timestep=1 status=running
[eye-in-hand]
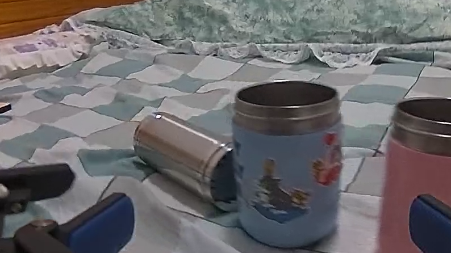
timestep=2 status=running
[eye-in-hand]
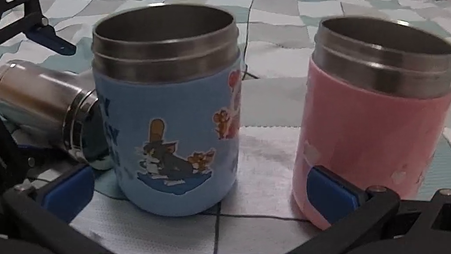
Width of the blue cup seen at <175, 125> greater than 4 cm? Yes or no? Yes.
